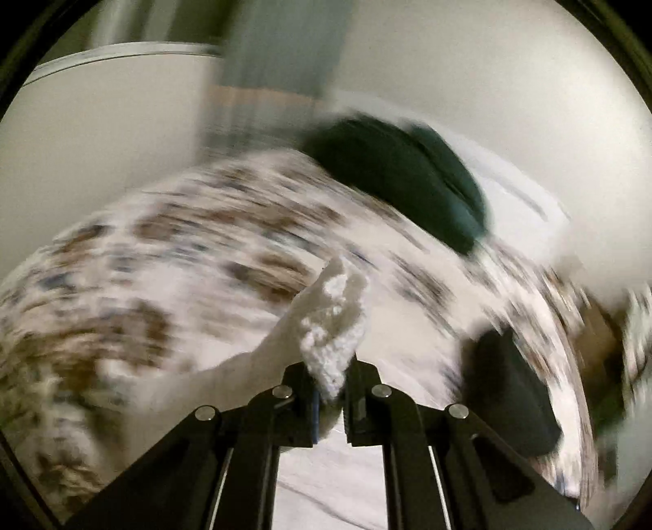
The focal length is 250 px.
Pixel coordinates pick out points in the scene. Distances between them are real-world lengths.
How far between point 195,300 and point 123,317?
0.461 ft

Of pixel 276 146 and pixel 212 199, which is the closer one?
pixel 212 199

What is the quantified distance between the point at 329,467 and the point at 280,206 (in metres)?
0.649

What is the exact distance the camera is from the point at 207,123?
2.955ft

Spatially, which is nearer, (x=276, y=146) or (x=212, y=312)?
(x=212, y=312)

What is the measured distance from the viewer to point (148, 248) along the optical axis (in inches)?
16.89

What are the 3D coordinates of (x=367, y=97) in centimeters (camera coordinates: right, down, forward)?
(26.1, -114.8, 128.2)

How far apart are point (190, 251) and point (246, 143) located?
0.904 metres

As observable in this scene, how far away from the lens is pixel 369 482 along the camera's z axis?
24.8 cm

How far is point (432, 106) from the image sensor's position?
3.836 ft

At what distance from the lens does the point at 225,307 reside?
1.324ft

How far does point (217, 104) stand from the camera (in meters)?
0.828

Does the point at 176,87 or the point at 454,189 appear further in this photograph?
the point at 454,189

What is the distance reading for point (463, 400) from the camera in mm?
385

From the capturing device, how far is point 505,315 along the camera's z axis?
0.663 meters

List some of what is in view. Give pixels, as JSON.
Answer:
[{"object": "fuzzy white sock", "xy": [330, 326]}]

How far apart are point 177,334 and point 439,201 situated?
0.954 meters

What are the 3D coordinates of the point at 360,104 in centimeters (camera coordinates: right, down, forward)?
(21.8, -110.5, 132.2)
